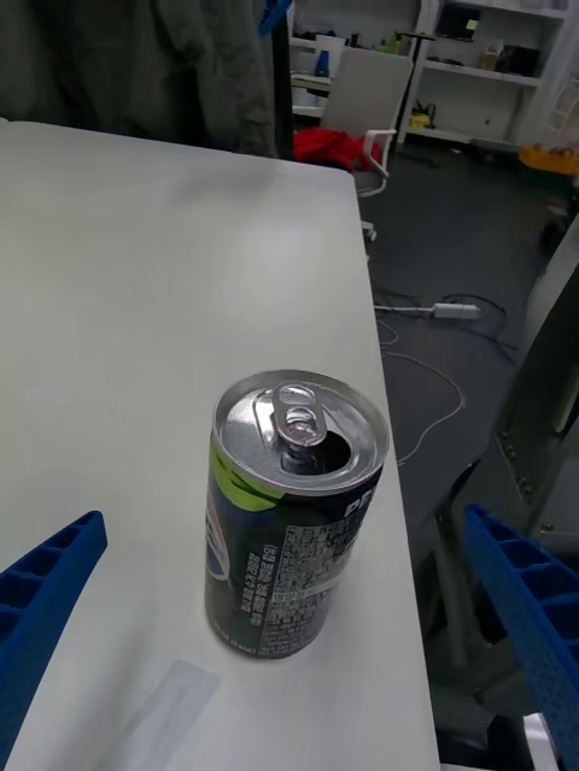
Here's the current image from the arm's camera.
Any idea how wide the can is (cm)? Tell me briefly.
The can is approximately 4.7 cm in width.
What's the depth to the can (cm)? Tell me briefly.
The distance between the lens and the can is 12.4 cm.
